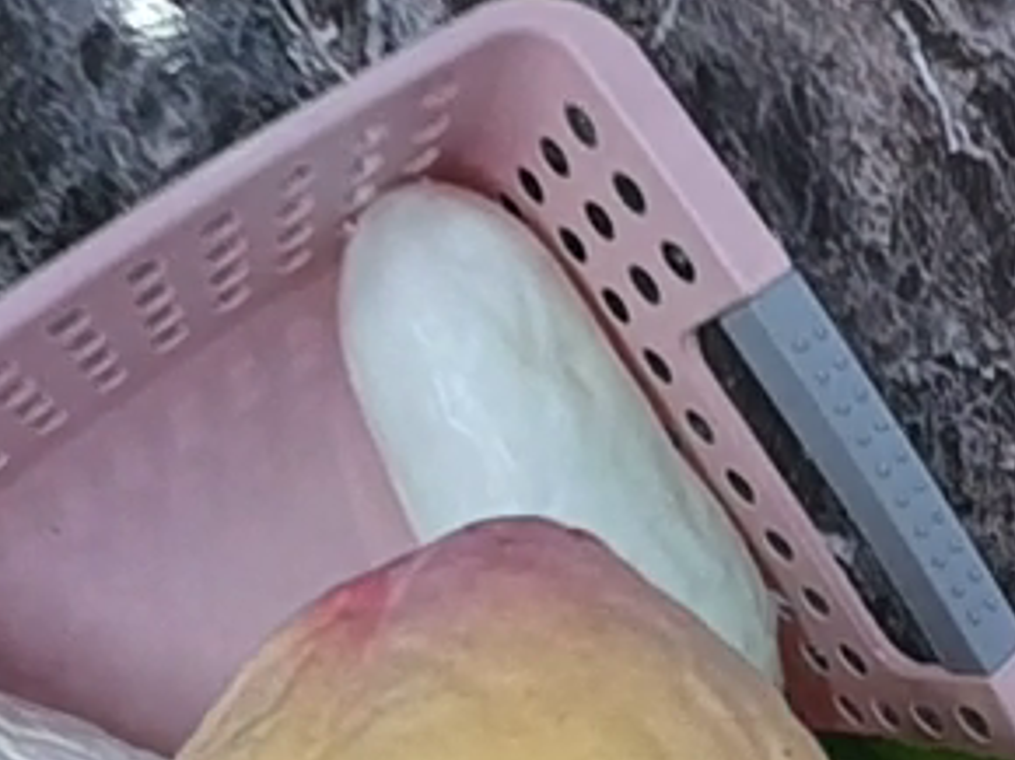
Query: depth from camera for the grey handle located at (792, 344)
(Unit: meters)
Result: 0.196 m.
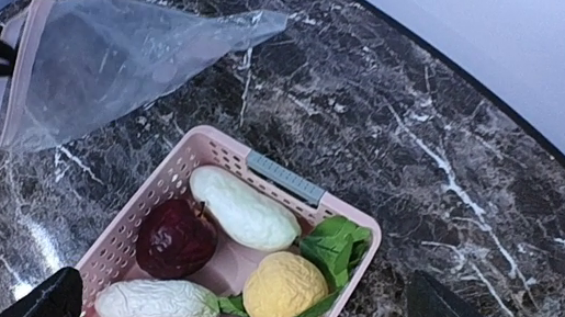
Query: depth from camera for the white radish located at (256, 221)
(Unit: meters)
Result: 0.341 m.
